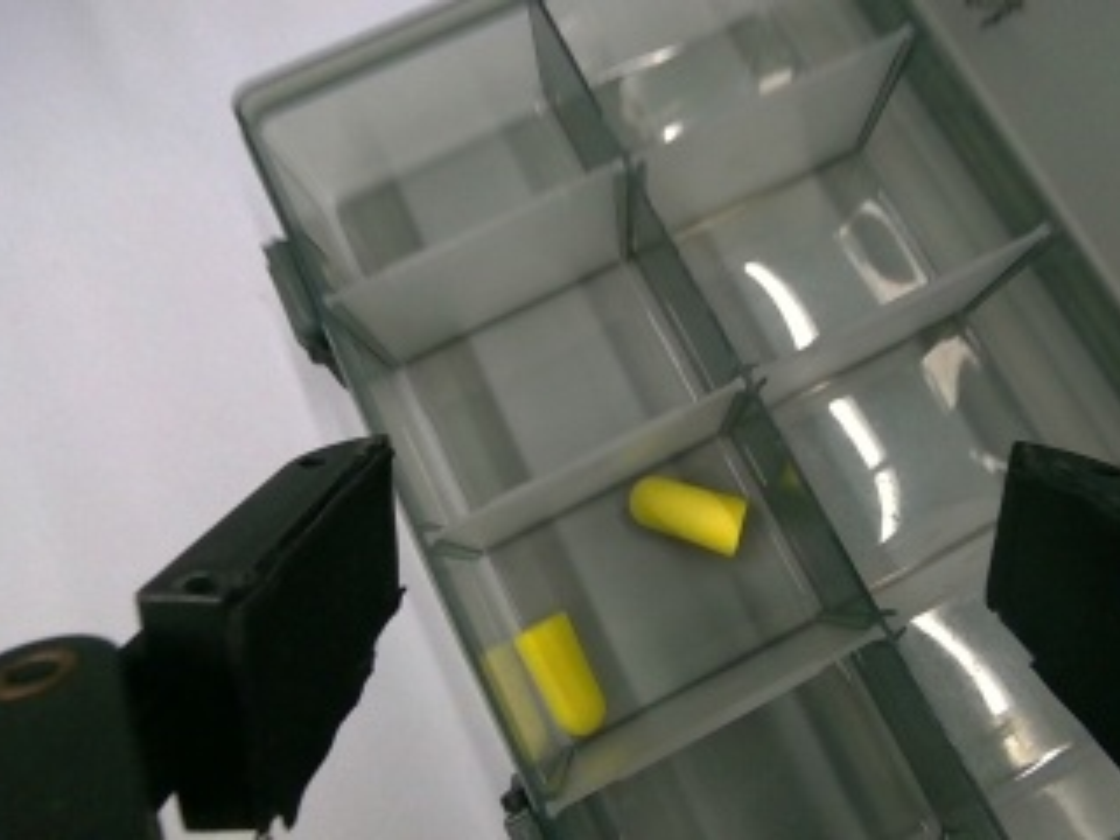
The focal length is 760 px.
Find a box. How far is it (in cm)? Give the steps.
Pixel: (474, 264)
Edge pixels: (435, 580), (1089, 268)
Size in the image = √((1089 − 435)² + (580 − 268)²) = 725 px
Real size ≈ 13.2 cm
Depth = focal length × real size ÷ size in the image = 760 × 13.2 ÷ 725 = 13.8 cm
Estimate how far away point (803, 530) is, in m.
0.151
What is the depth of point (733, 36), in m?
0.197
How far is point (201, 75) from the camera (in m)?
0.201
